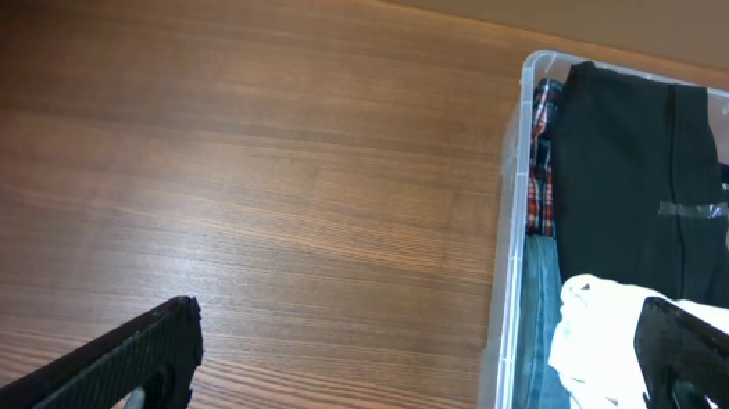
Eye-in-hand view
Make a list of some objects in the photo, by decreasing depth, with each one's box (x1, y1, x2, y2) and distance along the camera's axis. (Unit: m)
1. red plaid shirt: [526, 79, 564, 237], 0.477 m
2. blue denim garment: [512, 236, 569, 409], 0.374 m

